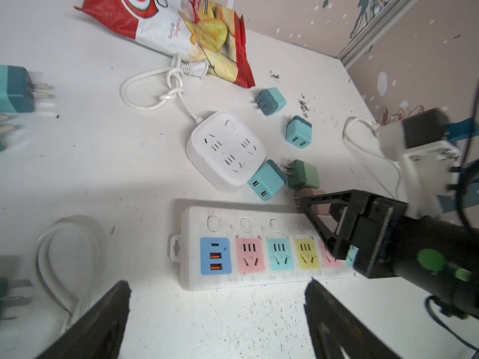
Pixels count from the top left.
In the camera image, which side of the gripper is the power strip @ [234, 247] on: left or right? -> right
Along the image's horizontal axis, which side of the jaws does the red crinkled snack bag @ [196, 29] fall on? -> left
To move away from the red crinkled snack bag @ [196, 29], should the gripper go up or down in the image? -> down
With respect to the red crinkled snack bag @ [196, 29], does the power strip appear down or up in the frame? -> down
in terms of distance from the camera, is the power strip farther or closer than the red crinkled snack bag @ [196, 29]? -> closer
